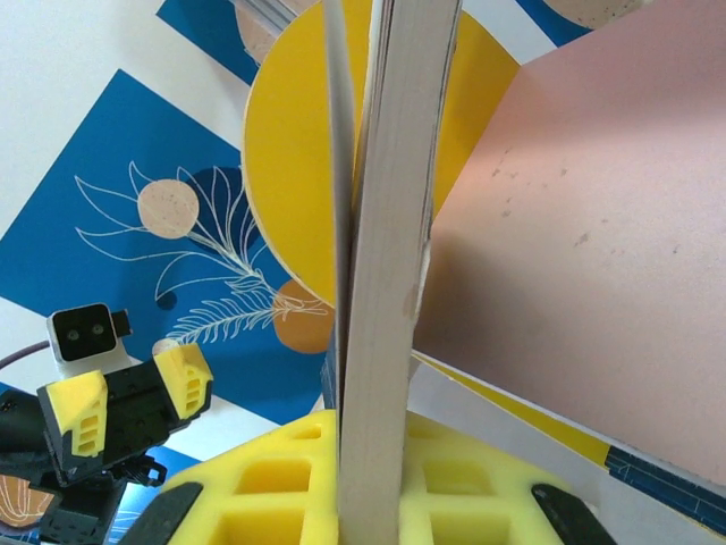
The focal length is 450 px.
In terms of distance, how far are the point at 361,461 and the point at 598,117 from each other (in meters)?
0.20

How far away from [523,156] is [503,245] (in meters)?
0.06

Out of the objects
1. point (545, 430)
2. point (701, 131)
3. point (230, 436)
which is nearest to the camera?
point (701, 131)

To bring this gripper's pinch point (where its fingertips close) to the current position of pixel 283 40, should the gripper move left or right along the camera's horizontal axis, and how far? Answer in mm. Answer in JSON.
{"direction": "left", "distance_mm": 43}

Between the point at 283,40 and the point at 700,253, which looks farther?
the point at 283,40

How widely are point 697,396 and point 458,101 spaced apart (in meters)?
0.22

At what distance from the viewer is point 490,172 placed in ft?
0.82

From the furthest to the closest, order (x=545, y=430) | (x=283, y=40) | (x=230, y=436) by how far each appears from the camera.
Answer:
(x=230, y=436)
(x=545, y=430)
(x=283, y=40)

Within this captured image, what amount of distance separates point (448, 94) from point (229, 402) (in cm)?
74.6

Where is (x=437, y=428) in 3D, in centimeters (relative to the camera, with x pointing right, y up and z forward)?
(1.4, -2.8, 8.1)

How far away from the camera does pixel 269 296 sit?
85.7 centimetres

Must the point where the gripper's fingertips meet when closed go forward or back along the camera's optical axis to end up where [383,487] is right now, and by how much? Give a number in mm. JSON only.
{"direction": "back", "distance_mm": 34}

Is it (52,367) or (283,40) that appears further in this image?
(52,367)

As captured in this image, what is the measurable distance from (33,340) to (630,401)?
865 millimetres

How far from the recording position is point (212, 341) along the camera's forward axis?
0.83m

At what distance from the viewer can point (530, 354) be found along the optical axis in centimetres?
15.9

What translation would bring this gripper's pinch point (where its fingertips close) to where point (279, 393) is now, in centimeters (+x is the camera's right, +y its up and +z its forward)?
(-16.3, -20.7, 79.2)

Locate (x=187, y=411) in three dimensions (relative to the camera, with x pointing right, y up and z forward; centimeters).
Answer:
(-13.5, -10.8, 34.5)

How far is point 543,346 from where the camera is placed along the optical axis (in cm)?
15.6

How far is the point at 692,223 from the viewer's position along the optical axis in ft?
0.44

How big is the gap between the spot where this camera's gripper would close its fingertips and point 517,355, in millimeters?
91

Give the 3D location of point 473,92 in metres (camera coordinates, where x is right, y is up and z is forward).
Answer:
(0.071, 0.114, 0.281)

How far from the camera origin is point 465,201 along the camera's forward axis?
10.06 inches

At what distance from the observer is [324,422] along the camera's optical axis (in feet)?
0.27

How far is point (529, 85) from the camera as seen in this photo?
0.878ft

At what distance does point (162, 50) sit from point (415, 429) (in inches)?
33.28
